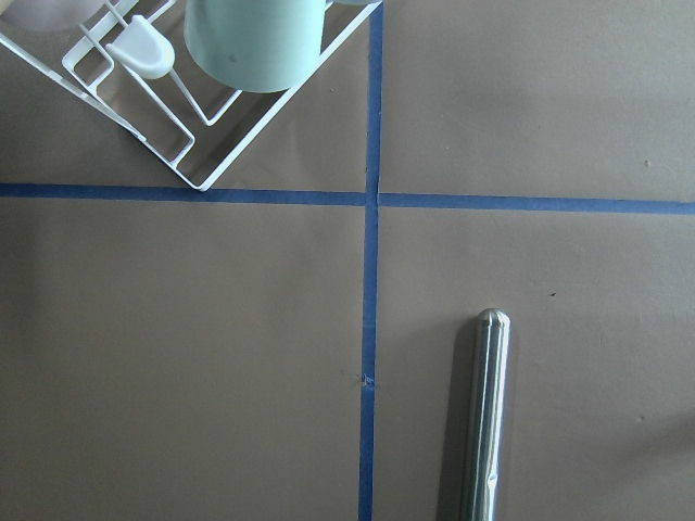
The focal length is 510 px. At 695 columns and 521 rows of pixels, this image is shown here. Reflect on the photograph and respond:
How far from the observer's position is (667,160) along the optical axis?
37.4 centimetres

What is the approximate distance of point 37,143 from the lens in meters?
0.36

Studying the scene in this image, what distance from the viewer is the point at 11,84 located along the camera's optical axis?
1.170 ft

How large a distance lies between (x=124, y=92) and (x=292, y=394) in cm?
24.6

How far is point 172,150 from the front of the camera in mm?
359

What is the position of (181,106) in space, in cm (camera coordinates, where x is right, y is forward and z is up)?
(-11.8, 35.9, 11.1)

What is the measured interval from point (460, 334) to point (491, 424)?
6.5 cm

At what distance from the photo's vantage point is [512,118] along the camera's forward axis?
0.37m

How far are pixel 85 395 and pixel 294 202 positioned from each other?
203mm

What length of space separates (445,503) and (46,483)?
0.29m

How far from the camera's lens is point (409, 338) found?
0.37m

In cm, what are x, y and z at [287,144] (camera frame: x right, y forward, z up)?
(-4.4, 36.4, 8.5)

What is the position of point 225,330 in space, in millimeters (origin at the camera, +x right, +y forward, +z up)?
(-88, 362, -48)

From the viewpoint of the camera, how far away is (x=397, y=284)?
36.7 cm

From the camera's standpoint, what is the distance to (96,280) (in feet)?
1.18

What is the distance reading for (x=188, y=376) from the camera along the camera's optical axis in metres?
0.36

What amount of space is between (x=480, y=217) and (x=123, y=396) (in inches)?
11.32

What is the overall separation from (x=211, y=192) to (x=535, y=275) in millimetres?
243
